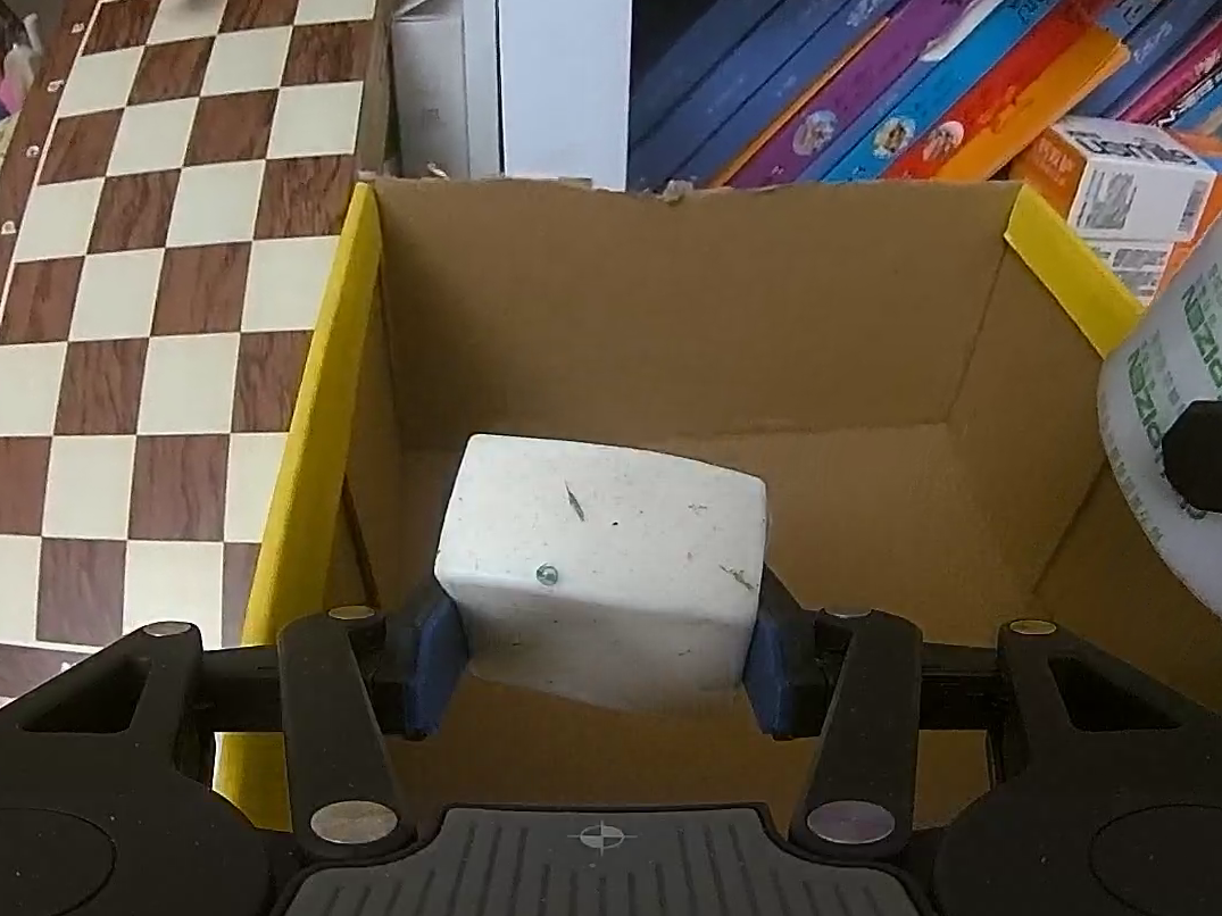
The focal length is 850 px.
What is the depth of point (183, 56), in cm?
27.3
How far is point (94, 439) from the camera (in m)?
0.218
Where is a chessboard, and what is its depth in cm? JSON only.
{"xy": [172, 290], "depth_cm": 23.8}
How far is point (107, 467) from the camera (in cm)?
21.5
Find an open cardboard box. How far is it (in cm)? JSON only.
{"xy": [696, 333], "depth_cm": 30.7}
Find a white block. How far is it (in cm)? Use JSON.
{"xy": [604, 567], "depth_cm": 12.5}
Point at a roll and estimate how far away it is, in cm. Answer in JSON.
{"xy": [1183, 382], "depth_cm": 12.4}
